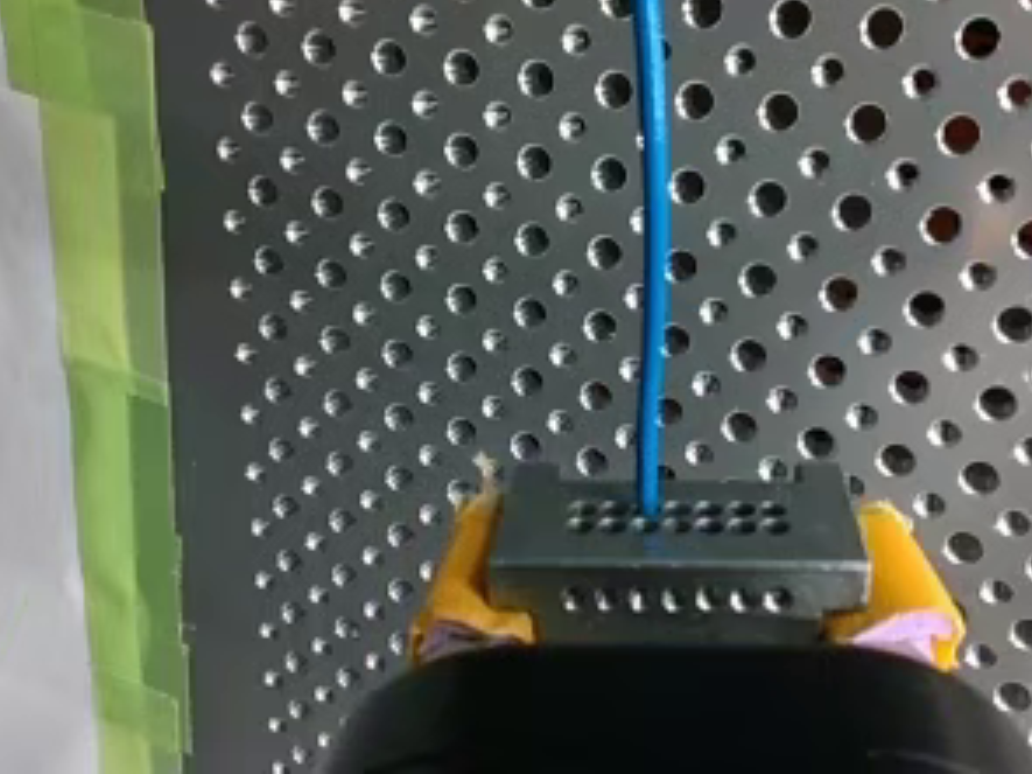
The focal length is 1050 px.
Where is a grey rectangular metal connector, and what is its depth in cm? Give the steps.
Location: (725, 572)
Endpoints: (495, 553), (865, 553)
Apparent size = 865 − 495 = 370 px
Physical size ≈ 4.1 cm
Distance from the camera = focal length × physical size ÷ apparent size = 1050 × 4.1 ÷ 370 = 11.6 cm
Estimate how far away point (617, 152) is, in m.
0.257
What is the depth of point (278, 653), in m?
0.360
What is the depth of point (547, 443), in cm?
29.4
